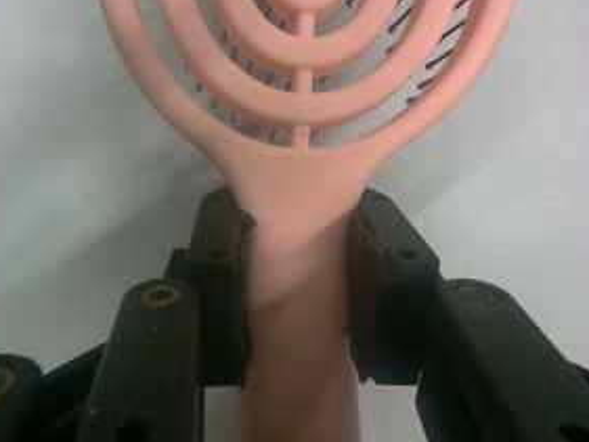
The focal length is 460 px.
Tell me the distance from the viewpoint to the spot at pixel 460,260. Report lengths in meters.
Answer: Estimated at 0.130 m.
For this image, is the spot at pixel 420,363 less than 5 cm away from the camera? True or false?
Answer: False.
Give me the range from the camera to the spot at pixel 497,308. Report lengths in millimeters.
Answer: That's 69 mm.
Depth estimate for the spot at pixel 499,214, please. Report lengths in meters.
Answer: I'd estimate 0.132 m.
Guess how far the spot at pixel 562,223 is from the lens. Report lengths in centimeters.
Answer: Close to 13.3 cm.
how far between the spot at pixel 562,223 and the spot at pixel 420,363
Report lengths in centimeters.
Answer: Around 8.4 cm.
